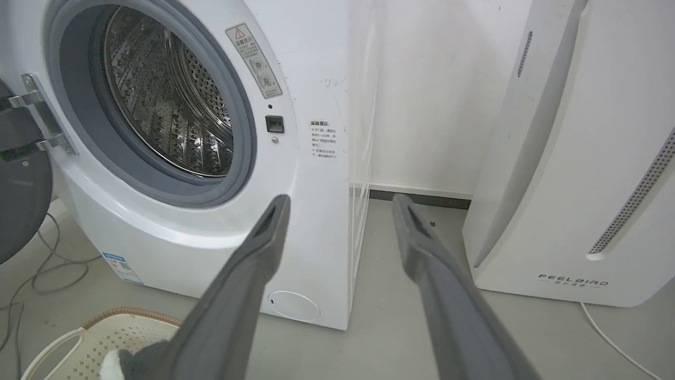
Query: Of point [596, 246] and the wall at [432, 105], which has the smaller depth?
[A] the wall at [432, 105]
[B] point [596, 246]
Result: B
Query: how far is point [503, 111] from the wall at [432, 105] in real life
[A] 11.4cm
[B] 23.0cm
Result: B
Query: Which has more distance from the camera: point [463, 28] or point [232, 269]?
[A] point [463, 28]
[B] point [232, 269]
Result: A
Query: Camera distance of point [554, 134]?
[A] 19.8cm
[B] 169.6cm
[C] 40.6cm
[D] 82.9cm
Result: C
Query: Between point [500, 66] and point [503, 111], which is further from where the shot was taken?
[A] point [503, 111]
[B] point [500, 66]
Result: B
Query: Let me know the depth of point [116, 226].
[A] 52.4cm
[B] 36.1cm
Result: A
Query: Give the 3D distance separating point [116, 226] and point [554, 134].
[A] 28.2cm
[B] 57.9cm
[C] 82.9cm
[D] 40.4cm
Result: C
